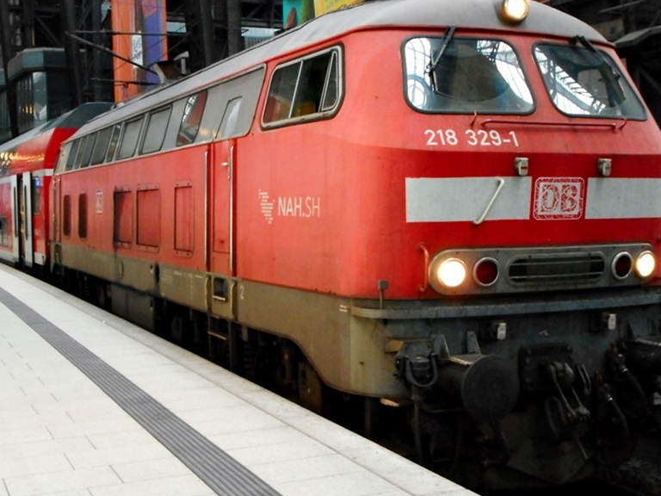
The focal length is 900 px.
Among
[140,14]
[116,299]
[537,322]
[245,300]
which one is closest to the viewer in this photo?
[537,322]

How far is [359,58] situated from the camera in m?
6.09

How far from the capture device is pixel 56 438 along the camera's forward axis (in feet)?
20.3

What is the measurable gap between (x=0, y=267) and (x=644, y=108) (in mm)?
20940

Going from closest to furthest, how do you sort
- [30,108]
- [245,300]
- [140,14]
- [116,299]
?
[245,300], [116,299], [140,14], [30,108]

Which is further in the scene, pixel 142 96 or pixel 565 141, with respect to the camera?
pixel 142 96

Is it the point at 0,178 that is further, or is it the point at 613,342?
the point at 0,178

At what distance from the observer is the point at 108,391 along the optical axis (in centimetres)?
773

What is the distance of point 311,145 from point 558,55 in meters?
1.94

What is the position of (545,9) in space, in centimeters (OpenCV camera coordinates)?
(161, -179, 676)

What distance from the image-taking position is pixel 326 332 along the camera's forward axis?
6.23 metres

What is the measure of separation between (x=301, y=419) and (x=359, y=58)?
2.60m

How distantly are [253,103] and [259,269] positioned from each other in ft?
4.56

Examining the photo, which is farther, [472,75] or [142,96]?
[142,96]

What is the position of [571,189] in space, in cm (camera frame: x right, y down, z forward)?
(164, -40, 617)

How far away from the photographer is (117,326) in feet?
38.0

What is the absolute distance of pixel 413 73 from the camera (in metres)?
6.06

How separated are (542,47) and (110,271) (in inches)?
305

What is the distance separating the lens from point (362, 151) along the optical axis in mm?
5821

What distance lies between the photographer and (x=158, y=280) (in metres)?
10.1

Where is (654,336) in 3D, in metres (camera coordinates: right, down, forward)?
(2.34, 0.64, 6.54)

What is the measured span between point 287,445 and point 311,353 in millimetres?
794

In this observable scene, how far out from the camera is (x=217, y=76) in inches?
336
